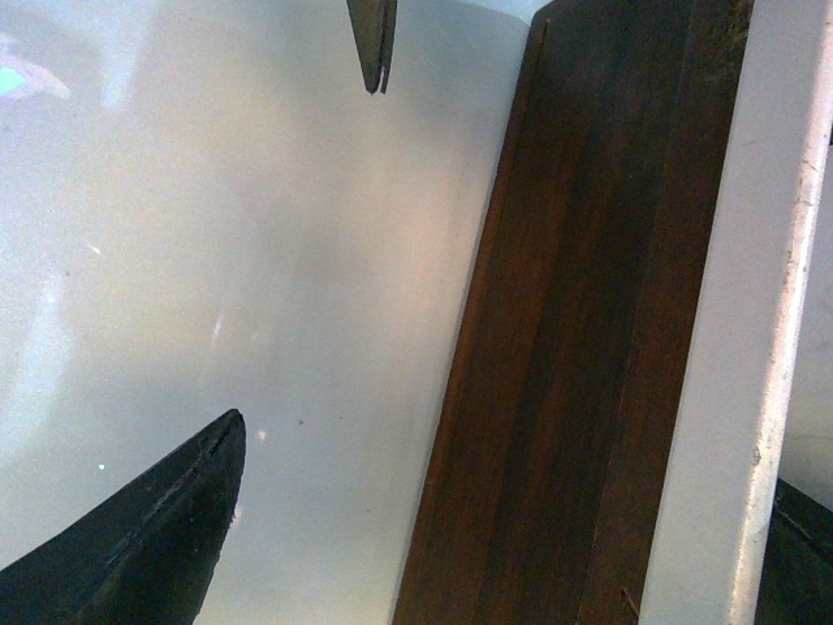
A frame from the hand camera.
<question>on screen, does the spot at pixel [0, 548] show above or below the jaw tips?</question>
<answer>below</answer>
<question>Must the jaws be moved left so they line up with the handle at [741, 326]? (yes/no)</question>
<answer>no</answer>
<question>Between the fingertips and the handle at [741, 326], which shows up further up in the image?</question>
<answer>the handle at [741, 326]</answer>
